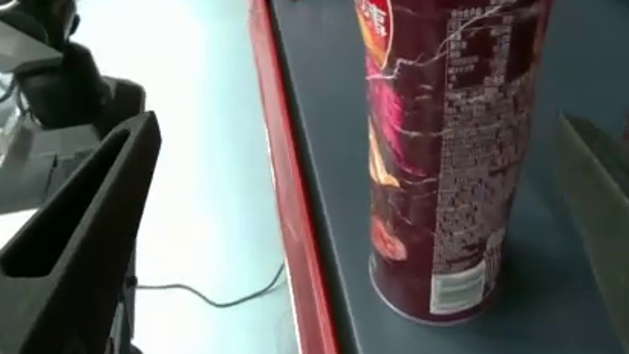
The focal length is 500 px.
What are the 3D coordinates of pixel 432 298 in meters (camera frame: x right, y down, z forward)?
(0.053, 0.054, 0.229)

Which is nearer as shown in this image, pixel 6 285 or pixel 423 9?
pixel 6 285

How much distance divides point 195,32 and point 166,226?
3.905 ft

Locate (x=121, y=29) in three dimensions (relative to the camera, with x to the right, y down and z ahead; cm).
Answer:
(-104.7, -79.7, 266.0)

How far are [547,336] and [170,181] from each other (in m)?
1.64

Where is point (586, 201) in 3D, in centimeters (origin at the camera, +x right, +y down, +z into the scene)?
(5.8, 0.5, 10.7)

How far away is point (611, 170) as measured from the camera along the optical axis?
3.90 inches

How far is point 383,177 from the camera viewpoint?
187 millimetres

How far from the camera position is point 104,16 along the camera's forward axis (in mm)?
2842

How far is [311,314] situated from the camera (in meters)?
0.28

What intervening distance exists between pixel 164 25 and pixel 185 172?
3.787 feet

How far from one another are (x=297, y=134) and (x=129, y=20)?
8.811 feet

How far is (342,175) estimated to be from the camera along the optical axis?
0.33 metres

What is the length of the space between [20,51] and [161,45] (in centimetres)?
207.2

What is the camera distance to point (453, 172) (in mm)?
166

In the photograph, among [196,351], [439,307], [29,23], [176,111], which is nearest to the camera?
[439,307]

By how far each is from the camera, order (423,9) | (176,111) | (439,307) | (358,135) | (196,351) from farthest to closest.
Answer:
(176,111) → (196,351) → (358,135) → (439,307) → (423,9)

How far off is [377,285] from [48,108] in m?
0.45

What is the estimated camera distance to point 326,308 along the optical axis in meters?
0.27

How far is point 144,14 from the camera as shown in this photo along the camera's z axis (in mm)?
2723

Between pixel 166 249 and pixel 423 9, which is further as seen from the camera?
pixel 166 249

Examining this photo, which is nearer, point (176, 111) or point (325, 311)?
point (325, 311)

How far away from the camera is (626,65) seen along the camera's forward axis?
355 mm
